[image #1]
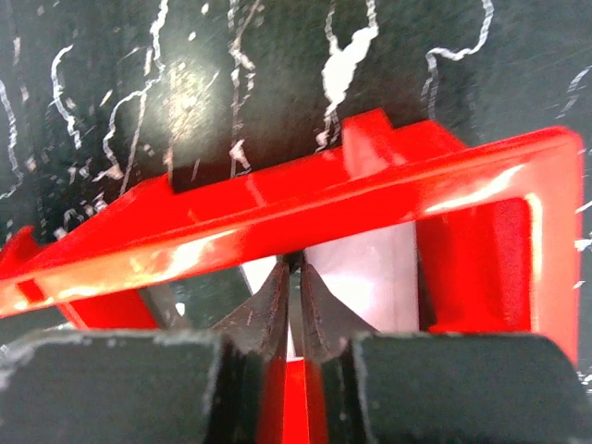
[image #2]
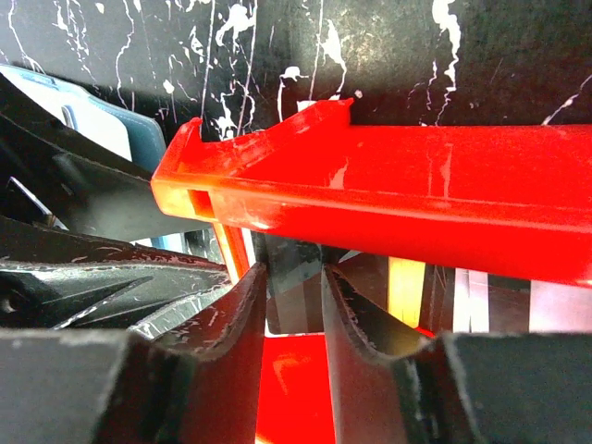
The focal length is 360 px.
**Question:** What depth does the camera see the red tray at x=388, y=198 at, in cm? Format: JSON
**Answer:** {"estimate_cm": 6}

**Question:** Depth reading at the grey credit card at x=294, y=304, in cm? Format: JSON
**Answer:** {"estimate_cm": 16}

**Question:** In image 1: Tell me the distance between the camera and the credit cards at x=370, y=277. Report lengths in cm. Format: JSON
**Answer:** {"estimate_cm": 17}

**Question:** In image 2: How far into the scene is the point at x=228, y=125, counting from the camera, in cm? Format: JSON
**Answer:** {"estimate_cm": 17}

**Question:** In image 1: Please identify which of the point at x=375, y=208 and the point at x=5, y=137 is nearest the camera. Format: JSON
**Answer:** {"estimate": "point at x=375, y=208"}

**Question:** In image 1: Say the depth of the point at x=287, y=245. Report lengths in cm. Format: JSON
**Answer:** {"estimate_cm": 8}

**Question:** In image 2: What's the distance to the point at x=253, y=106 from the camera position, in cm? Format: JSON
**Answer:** {"estimate_cm": 16}

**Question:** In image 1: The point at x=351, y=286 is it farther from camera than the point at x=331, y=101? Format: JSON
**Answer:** {"estimate": true}

